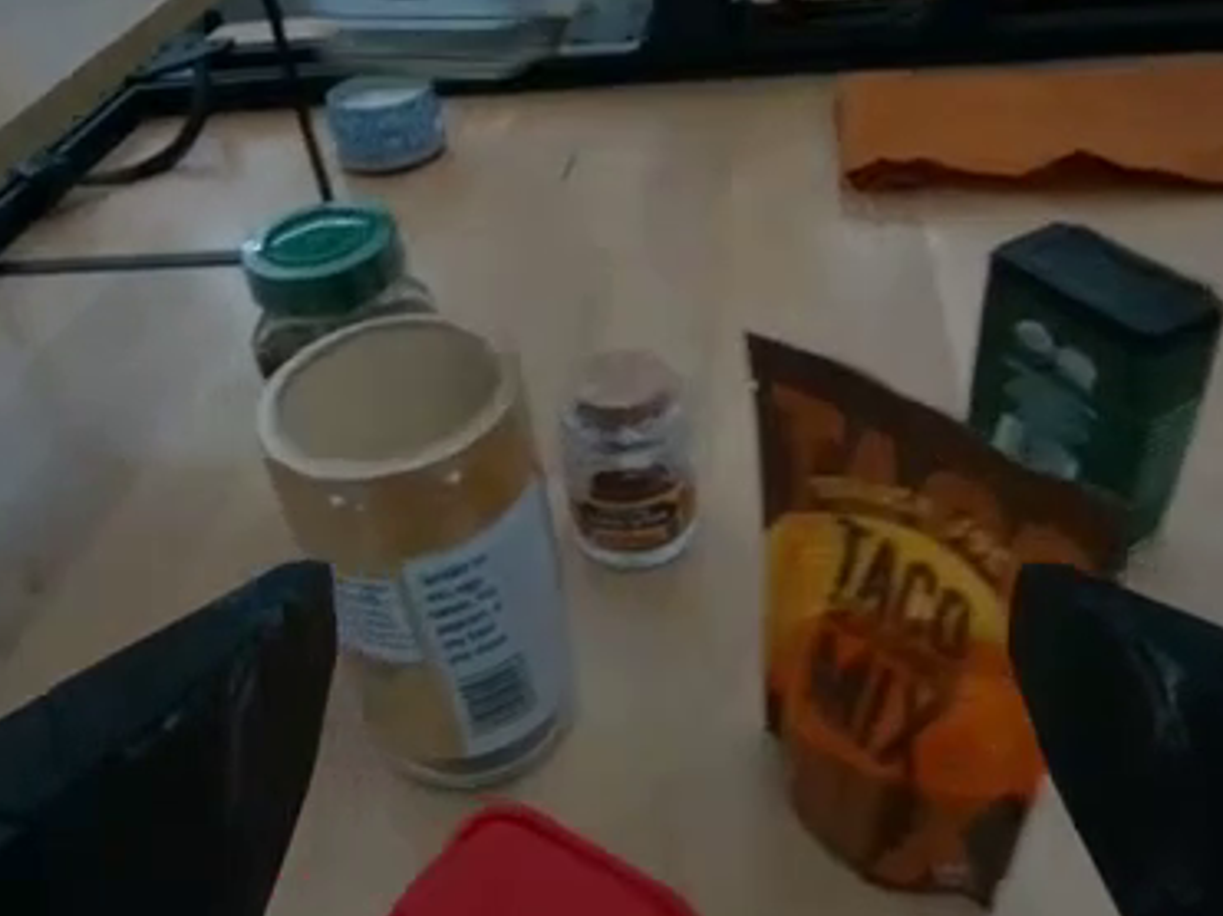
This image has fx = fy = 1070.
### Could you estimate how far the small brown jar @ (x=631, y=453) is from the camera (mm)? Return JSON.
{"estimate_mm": 315}

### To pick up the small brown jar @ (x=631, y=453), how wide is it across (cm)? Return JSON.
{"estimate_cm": 3.8}

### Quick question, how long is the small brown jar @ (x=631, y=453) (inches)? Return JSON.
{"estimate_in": 2.7}

